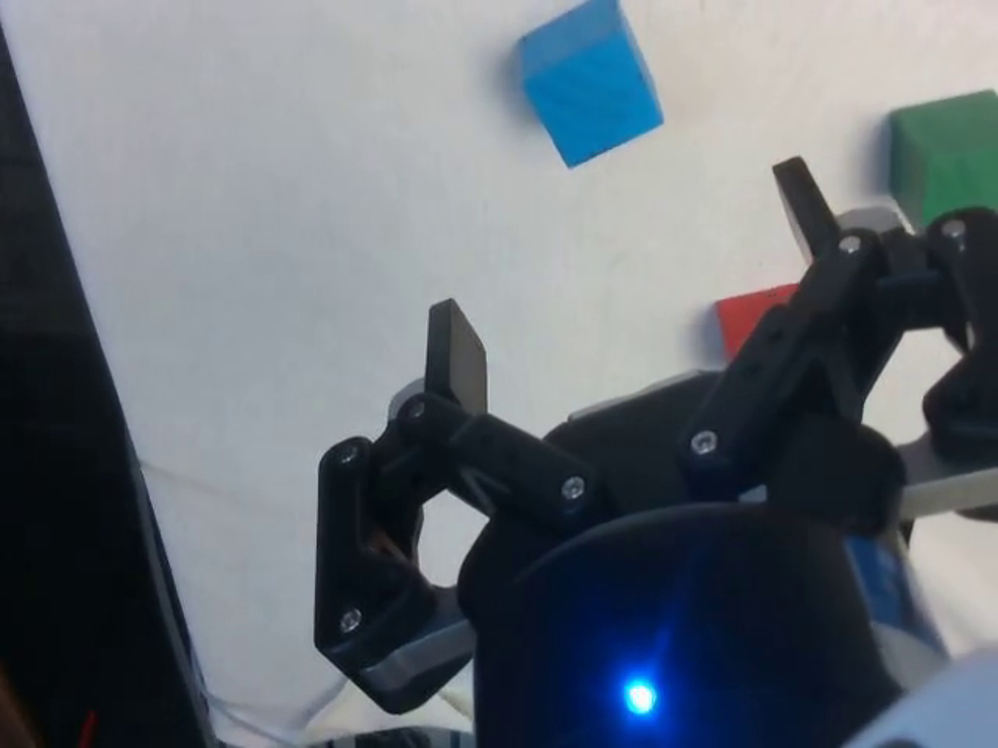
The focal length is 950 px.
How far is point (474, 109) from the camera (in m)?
0.485
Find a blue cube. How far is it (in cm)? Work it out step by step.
Location: (587, 81)
Edge pixels: (533, 106), (640, 55)
Size in pixels = √((640 − 533)² + (106 − 55)²) = 119 px
True size ≈ 5.1 cm
Depth = focal length × true size ÷ size in pixels = 950 × 5.1 ÷ 119 = 40.7 cm
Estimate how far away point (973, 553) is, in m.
0.682
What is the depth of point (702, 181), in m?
0.511
